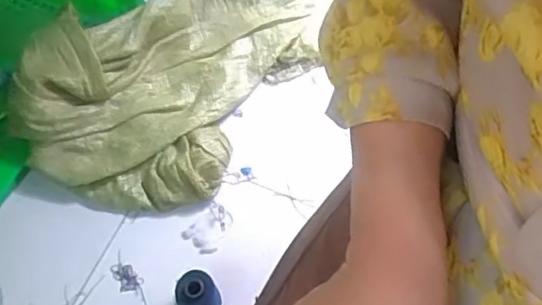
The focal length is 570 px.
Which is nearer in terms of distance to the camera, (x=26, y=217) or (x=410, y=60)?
(x=410, y=60)

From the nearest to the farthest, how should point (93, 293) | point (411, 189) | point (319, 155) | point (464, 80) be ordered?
1. point (464, 80)
2. point (411, 189)
3. point (93, 293)
4. point (319, 155)

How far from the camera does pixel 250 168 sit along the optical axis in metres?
0.919

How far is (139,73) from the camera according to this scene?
38.10 inches

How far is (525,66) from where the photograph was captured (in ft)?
0.605

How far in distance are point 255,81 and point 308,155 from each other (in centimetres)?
16.4

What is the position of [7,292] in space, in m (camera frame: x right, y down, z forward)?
(-0.377, 0.200, 0.826)

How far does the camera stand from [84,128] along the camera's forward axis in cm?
88.4

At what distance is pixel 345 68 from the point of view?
315 millimetres

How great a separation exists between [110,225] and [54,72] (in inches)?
10.35

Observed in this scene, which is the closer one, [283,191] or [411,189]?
[411,189]

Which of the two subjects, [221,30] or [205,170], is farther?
[221,30]

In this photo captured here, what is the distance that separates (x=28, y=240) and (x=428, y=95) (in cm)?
73.8

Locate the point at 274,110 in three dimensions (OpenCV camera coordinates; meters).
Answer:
(0.006, -0.073, 0.978)

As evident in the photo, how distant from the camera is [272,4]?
3.449 feet

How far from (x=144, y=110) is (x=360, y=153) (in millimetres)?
679

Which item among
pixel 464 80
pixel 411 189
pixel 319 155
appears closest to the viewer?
pixel 464 80

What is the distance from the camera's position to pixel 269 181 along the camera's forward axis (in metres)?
0.910

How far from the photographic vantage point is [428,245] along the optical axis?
264 millimetres

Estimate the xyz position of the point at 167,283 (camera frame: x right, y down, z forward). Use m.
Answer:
(-0.152, 0.192, 0.839)

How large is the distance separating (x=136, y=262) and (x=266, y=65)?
399 millimetres

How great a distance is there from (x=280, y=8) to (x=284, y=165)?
12.52 inches

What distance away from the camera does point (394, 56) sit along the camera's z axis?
0.978 feet
